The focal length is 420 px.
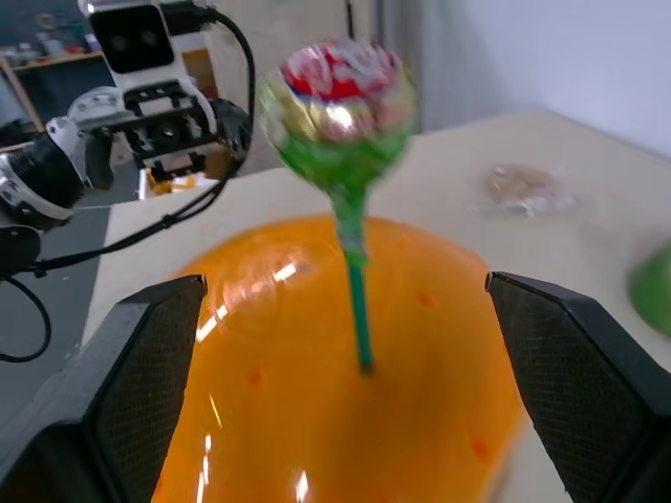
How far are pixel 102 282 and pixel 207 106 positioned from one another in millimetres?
330

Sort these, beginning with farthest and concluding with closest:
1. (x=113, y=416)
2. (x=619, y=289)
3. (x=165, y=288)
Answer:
1. (x=619, y=289)
2. (x=165, y=288)
3. (x=113, y=416)

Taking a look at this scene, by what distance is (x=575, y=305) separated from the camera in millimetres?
74

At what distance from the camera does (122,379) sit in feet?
0.20

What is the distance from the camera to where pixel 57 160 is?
1.032 ft

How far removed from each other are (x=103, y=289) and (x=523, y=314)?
0.50 metres

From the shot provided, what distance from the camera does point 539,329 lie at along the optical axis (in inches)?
3.15

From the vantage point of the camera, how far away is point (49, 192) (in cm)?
32.4

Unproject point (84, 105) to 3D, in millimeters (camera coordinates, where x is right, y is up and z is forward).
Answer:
(-163, 97, 272)

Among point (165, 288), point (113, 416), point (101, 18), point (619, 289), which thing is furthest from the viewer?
point (619, 289)

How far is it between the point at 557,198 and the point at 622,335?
20.43 inches

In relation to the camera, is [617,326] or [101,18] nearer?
[617,326]

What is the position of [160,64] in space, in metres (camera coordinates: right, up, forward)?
(-0.109, 0.121, 0.264)

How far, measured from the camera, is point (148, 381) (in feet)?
0.23

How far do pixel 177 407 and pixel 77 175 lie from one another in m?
0.31

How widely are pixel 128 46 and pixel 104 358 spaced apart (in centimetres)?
25.0

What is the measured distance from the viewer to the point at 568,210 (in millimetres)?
508

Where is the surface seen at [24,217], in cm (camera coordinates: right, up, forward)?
(-24.3, 2.7, 32.6)

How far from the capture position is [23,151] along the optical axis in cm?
31.9

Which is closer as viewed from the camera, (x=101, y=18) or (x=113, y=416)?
(x=113, y=416)

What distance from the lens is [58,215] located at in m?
0.34

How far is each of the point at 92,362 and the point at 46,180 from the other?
0.32 m
